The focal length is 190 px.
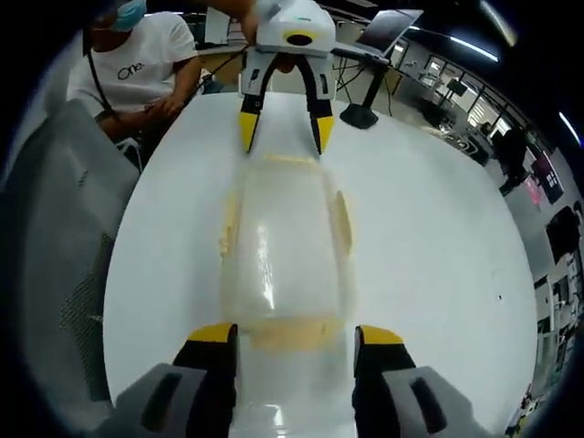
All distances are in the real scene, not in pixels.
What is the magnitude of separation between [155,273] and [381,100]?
13.390 feet

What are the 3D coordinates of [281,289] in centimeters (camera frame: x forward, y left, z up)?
(15.4, 1.0, -4.7)

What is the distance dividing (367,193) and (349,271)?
10.9 centimetres

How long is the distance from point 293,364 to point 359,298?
82 mm

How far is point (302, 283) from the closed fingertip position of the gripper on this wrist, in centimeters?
3.5

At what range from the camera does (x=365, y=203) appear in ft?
0.71

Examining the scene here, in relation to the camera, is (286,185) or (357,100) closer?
(286,185)

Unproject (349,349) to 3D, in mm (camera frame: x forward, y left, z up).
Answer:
(137, -48, -99)

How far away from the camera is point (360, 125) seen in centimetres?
31.2

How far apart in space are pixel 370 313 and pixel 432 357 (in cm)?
10.6

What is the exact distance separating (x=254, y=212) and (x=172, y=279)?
0.10 meters

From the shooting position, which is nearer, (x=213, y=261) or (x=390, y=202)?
(x=213, y=261)

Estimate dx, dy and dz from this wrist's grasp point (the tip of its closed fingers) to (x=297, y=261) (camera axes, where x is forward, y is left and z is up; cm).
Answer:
(4.1, 0.7, 3.0)

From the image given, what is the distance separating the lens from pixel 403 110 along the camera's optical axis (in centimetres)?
280.7

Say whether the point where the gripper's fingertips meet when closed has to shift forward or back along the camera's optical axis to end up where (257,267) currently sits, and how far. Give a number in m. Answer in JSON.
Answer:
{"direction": "forward", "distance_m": 0.032}

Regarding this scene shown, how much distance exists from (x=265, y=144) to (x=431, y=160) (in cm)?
36.9

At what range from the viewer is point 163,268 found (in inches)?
5.62

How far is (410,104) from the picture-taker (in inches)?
125.34

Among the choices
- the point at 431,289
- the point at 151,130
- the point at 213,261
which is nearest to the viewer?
the point at 213,261

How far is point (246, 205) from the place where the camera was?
189 millimetres

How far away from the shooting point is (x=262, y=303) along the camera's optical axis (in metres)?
0.15

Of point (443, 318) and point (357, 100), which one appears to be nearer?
point (443, 318)

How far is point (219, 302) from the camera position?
0.14 metres

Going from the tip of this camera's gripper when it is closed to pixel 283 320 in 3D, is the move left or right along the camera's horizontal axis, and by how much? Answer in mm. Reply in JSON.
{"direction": "left", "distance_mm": 19}

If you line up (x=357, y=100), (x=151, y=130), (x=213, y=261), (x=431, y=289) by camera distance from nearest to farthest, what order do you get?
1. (x=213, y=261)
2. (x=431, y=289)
3. (x=151, y=130)
4. (x=357, y=100)

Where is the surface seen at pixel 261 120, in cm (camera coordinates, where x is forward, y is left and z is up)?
(27.5, 5.2, 18.3)

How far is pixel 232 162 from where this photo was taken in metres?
0.22
